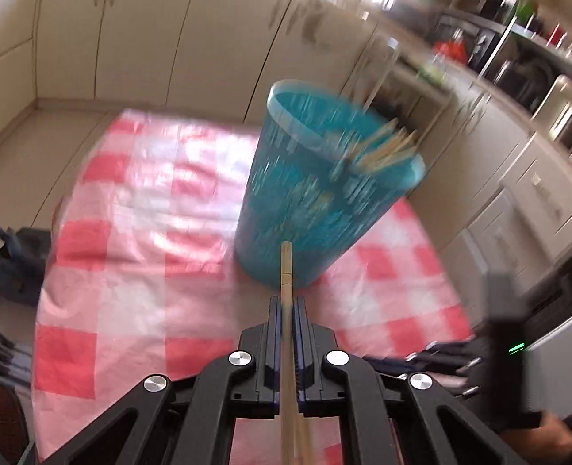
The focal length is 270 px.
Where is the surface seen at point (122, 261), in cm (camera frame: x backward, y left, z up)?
(-21.1, 14.6, -2.5)

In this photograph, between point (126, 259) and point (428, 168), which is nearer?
point (126, 259)

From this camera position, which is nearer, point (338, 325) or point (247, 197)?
point (247, 197)

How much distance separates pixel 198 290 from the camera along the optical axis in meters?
0.228

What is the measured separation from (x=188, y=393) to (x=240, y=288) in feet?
0.598

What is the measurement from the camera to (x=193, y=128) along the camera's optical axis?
38.2 centimetres

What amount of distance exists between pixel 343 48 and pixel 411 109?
1.618 ft

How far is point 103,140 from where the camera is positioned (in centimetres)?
29.2

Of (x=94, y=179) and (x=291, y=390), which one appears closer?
(x=291, y=390)

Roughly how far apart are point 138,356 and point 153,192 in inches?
6.99

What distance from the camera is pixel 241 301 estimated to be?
0.240 meters

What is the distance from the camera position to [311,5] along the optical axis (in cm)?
75.5

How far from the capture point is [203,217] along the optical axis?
28.4 centimetres

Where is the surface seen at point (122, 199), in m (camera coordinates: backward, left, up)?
(-0.249, 0.172, 0.035)

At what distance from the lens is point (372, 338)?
265 millimetres

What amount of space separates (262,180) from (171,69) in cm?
107.3

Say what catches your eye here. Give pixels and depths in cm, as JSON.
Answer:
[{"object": "red-and-white checked table", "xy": [142, 266], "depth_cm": 21.8}, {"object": "chopstick", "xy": [285, 270], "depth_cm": 14.2}, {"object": "tall teal cut-out basket", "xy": [319, 196], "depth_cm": 16.9}]

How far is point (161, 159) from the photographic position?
31.2 cm
